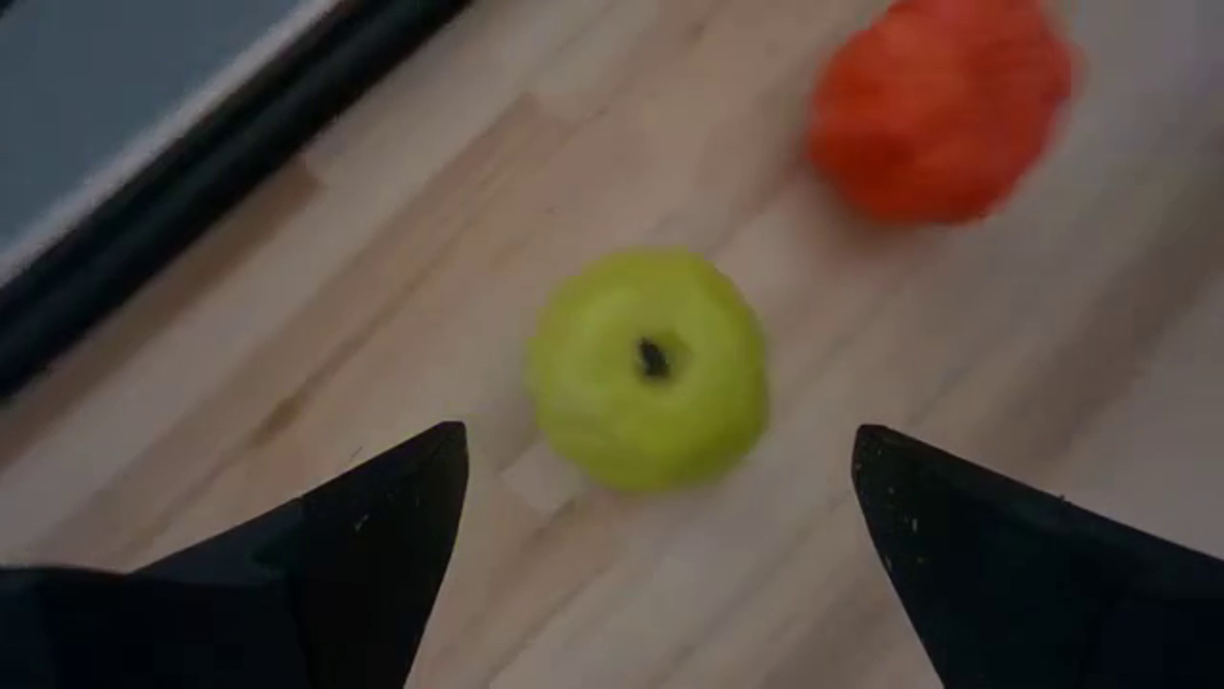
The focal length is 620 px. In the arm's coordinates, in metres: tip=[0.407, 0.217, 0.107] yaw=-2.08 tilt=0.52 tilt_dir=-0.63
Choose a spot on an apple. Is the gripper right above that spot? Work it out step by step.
Apple: pixel (647, 368)
Going straight down, the gripper lands at: (643, 457)
Gap right in the picture ~ 0.001 m
Gap up in the picture ~ 0.022 m
Picture right, in the arm's axes = (cos(yaw), sin(yaw)) = (cos(-2.08), sin(-2.08)) = (-0.487, -0.873)
Picture up, in the arm's axes = (-sin(yaw), cos(yaw)) = (0.873, -0.487)
Move = gap right * picture right + gap up * picture up = 0.001 * (-0.487, -0.873) + 0.022 * (0.873, -0.487) = (0.019, -0.012) m
Target = tip + move = (0.407, 0.217) + (0.019, -0.012) = (0.426, 0.205) m
Length of the move = sqrt(0.019**2 + (-0.012)**2) = 0.022 m
Lined up (within 0.02 m)? 0.022 >= 0.02, so no
